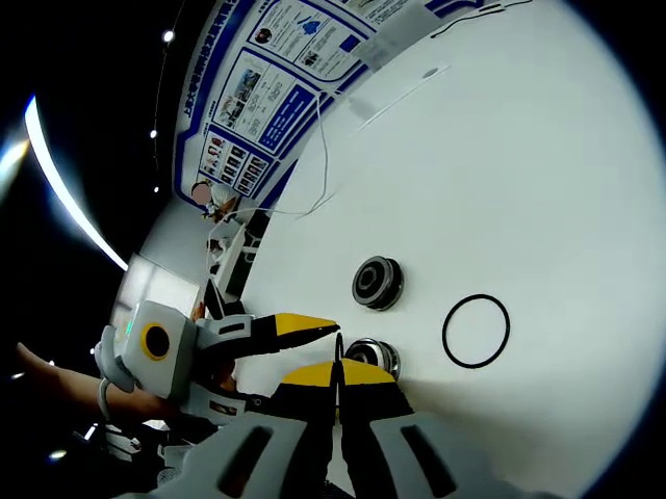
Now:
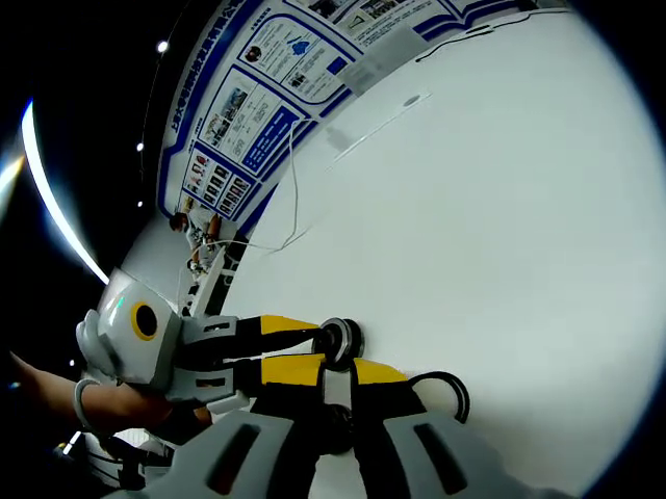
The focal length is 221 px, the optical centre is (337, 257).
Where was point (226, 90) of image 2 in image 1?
[238, 73]
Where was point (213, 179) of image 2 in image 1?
[230, 159]
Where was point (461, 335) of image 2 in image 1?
[496, 260]
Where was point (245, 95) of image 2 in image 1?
[258, 75]
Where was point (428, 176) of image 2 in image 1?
[453, 134]
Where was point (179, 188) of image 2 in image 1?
[195, 171]
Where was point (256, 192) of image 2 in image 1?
[274, 170]
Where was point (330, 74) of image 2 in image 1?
[343, 51]
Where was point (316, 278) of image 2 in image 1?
[350, 231]
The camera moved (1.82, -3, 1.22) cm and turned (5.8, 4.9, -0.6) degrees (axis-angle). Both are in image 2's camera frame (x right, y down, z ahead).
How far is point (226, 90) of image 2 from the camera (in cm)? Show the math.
Same point in image 1: (238, 73)
Lens distortion: too large to triangulate
Depth ≈ 160.1 cm
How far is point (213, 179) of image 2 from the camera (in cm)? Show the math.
Same point in image 1: (230, 159)
Lens distortion: too large to triangulate
Depth ≈ 269.8 cm
